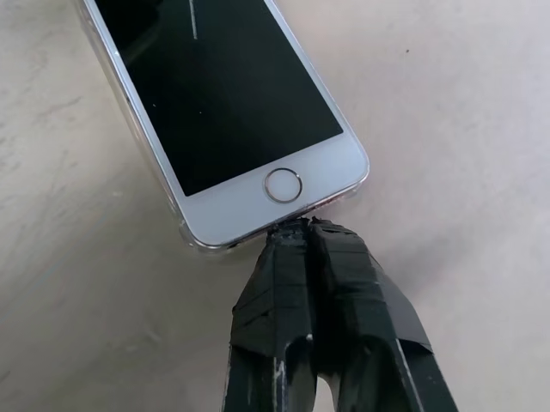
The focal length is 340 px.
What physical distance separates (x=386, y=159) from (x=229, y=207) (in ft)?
0.181

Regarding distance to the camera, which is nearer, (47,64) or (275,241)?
(275,241)

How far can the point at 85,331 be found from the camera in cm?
8.6

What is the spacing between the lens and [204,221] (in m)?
0.093

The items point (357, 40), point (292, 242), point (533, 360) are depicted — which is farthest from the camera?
point (357, 40)

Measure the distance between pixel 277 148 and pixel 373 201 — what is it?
1.37 inches

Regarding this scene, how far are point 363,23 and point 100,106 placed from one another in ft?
0.321

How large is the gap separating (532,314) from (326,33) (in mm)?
117

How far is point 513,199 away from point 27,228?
6.06 inches

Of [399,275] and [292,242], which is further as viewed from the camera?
[399,275]

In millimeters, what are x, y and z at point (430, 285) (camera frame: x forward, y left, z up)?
(105, -49, -25)

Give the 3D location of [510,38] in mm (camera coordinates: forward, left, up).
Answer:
(138, -99, 69)

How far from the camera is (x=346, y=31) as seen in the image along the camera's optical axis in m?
0.124

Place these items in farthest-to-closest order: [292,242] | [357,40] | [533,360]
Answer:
[357,40]
[533,360]
[292,242]

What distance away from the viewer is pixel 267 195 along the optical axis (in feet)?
0.318

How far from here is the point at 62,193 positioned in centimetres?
9.5

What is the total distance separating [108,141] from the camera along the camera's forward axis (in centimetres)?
10.0

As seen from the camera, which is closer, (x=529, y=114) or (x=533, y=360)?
(x=533, y=360)

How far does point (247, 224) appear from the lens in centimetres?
9.4

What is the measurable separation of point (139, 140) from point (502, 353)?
0.127 meters

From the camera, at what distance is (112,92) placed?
104mm

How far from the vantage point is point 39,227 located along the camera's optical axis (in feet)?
0.300

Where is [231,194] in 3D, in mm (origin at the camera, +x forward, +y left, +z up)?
(95, 11, 3)
